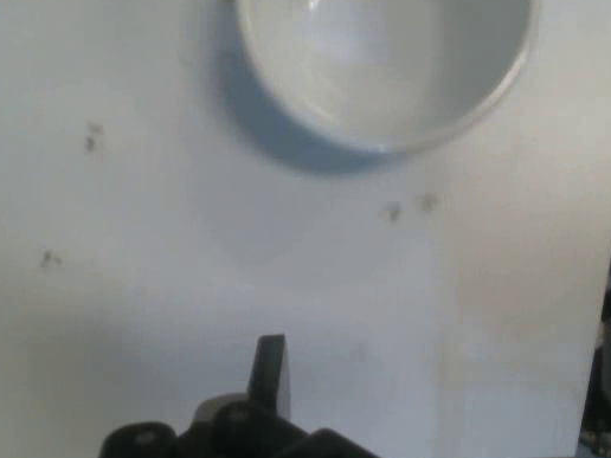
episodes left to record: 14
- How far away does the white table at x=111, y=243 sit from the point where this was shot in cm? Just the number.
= 41.5
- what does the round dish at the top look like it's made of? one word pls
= Ceramic
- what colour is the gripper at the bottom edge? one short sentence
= The gripper is black.
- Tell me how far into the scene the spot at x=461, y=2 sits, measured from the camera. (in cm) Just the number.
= 40.2
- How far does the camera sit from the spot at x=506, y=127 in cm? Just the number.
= 40.8
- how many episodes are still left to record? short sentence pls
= There are 14 episodes left to record.
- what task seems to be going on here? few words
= Possibly reaching for a bowl
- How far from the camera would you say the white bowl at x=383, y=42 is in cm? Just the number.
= 40.6
